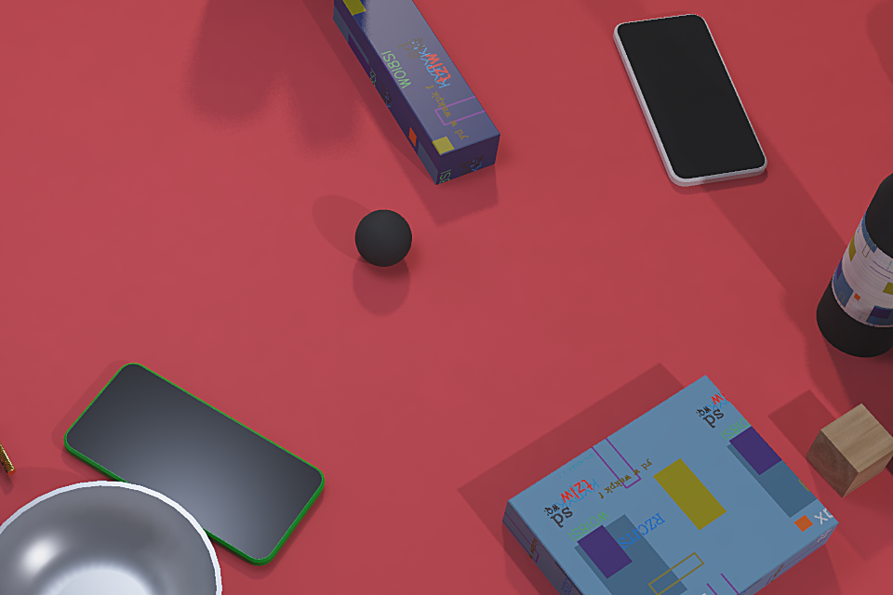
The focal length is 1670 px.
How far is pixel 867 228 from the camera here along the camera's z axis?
108.0 centimetres

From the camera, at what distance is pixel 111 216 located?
1.172 meters

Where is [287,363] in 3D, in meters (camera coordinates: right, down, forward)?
(-0.107, 0.044, 1.120)

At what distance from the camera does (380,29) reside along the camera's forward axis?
48.87 inches

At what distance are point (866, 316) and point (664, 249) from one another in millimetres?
155

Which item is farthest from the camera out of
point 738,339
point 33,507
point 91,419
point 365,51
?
point 365,51

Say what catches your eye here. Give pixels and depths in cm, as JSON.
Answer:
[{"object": "cube", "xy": [851, 450], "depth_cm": 108.0}, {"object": "ball", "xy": [383, 238], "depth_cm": 113.9}]

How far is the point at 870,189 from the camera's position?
4.096 feet

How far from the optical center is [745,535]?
104.5 cm

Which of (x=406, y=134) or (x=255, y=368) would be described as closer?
(x=255, y=368)

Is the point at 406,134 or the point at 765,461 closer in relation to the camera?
the point at 765,461

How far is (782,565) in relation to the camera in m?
1.045

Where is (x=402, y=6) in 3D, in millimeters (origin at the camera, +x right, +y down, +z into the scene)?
(-33, -220, 1256)

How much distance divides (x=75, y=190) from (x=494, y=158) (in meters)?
0.302

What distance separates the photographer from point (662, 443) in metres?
1.076

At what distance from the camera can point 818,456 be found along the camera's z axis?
1.104 meters

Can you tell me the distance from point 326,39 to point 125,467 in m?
0.394

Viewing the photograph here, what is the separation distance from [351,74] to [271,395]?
0.937 feet
